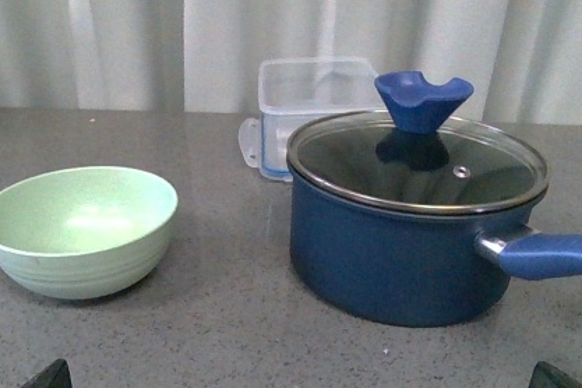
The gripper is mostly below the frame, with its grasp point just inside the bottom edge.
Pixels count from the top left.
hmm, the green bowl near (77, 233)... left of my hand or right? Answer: left
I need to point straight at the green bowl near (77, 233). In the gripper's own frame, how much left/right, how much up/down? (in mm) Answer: left 138, down 136
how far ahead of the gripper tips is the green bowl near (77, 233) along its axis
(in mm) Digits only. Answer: 306
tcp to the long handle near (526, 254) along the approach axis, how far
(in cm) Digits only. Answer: 17.6
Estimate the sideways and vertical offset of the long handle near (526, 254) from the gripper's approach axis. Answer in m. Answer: right 0.141, down 0.078
